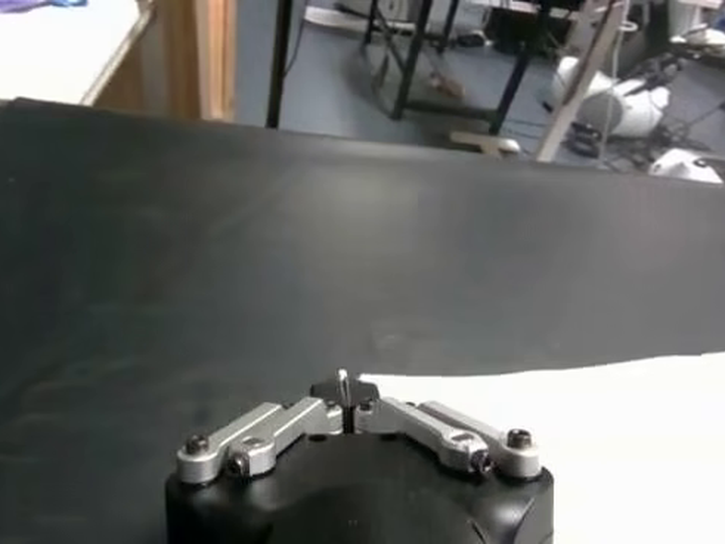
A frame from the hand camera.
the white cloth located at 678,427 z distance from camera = 0.26 m
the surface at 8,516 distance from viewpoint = 0.16 m
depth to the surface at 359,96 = 2.42 m
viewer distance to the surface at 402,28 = 3.20 m
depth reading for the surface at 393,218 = 0.33 m
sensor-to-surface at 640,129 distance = 2.58 m
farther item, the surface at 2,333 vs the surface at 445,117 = The surface at 445,117
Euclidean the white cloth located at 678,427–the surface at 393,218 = 0.20 m
